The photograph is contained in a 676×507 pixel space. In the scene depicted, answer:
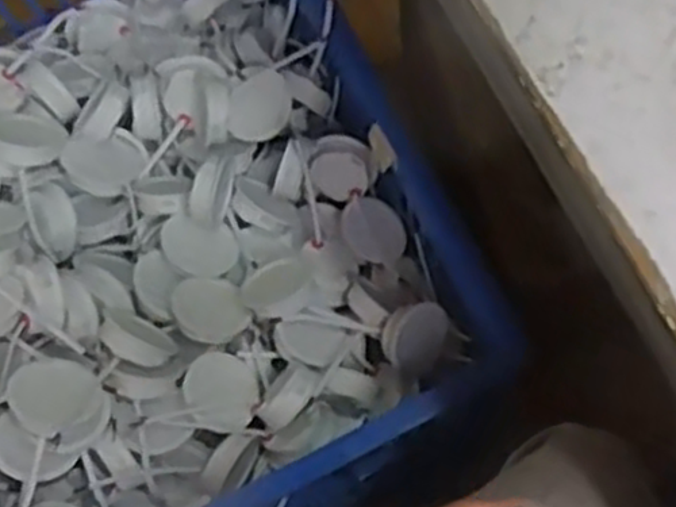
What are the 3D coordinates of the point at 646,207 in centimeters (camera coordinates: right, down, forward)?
(15.9, -2.3, 47.2)

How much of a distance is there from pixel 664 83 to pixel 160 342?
52.0cm

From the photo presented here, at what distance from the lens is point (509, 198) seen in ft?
3.111

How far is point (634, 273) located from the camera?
463mm

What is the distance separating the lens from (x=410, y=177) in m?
0.897

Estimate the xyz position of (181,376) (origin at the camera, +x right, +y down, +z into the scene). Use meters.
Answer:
(-0.135, 0.112, 0.845)

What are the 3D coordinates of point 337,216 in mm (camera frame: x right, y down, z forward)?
(3, -34, 962)

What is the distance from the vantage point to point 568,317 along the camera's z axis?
89.5cm

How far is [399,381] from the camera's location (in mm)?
863

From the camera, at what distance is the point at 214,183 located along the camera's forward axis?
0.886m

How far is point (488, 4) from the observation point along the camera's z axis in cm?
52.9

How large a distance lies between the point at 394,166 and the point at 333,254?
106 millimetres

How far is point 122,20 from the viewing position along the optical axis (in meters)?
1.043

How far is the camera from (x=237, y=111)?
0.923 meters
